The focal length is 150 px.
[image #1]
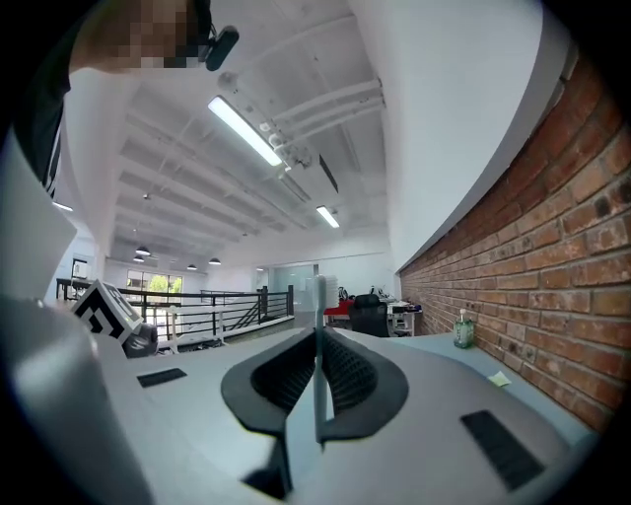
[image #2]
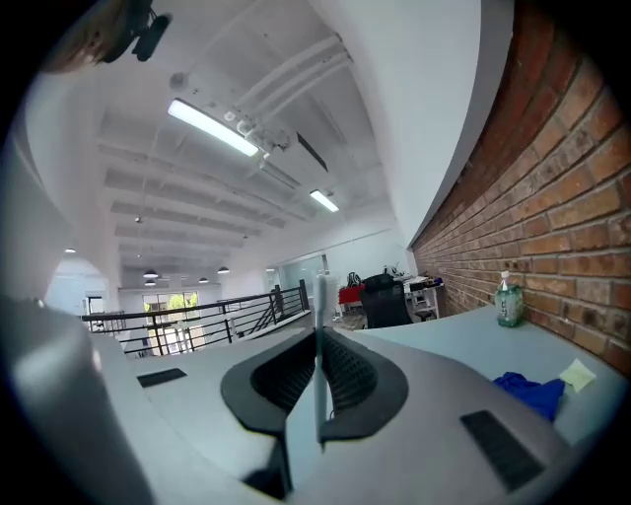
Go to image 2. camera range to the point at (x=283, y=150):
1.73 metres
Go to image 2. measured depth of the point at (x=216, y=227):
4.55 metres
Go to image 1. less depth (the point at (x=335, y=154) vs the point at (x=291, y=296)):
the point at (x=335, y=154)
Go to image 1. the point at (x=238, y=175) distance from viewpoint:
2.77 metres
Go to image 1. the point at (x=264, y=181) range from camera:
3.12 metres
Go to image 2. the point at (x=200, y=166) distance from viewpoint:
2.12 metres
